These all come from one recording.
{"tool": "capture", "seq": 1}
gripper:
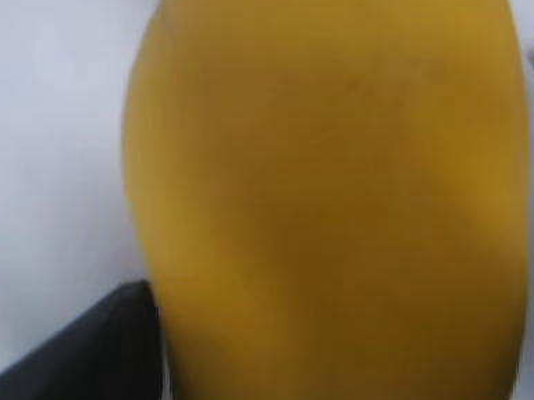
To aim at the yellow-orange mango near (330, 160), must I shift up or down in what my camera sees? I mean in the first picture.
That's a move up.

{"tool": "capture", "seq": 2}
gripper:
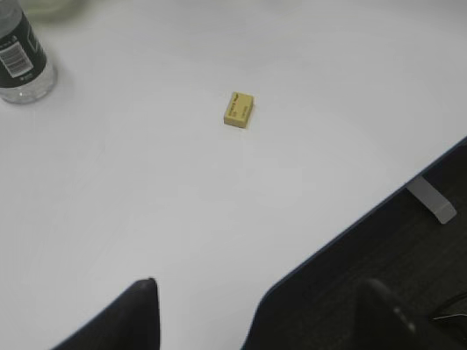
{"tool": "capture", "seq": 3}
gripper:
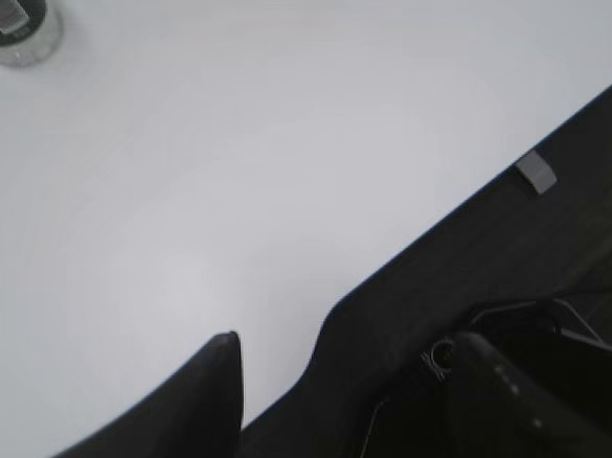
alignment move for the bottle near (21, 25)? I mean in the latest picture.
21.1 centimeters to the left and 7.9 centimeters up, roughly.

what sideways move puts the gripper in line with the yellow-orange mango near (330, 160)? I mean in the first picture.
Best guess: 0.4 centimeters to the left.

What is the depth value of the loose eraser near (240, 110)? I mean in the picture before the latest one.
40.1 centimeters from the camera.

